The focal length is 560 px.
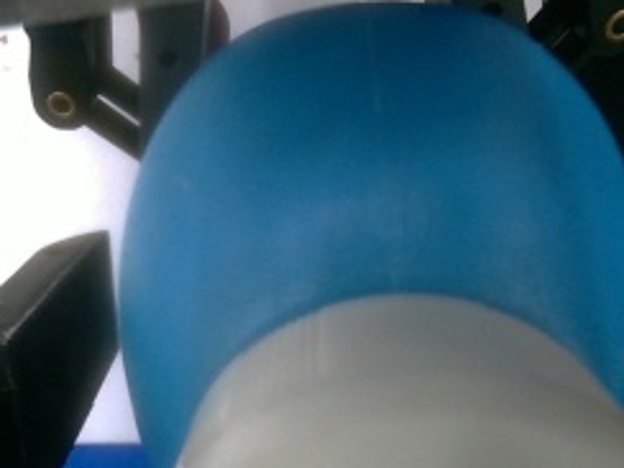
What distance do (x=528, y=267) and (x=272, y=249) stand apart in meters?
0.029

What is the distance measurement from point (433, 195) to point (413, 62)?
0.059 ft

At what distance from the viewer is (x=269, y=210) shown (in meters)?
0.064

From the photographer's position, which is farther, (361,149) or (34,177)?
(34,177)

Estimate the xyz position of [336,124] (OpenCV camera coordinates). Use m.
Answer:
(0.003, -0.013, 0.066)

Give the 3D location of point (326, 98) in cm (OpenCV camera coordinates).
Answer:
(0.2, -1.6, 6.8)

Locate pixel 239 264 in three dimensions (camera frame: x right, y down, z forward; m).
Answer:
(-0.008, 0.003, 0.063)

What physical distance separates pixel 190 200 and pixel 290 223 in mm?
13

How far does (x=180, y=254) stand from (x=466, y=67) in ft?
0.138

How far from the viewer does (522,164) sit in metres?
0.068

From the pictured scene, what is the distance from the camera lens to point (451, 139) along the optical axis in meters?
0.067

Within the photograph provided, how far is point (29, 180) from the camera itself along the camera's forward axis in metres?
0.251

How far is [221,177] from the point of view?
2.58 inches

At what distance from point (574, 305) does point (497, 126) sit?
0.022 metres

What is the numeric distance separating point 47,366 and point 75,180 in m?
0.197

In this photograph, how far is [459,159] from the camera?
66 mm

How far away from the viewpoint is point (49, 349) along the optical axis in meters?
0.075

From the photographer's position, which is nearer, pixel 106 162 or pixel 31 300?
pixel 31 300

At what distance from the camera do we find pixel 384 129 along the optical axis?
0.066 meters

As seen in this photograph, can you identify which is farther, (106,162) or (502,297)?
(106,162)

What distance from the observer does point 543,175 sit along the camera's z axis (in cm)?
6.8
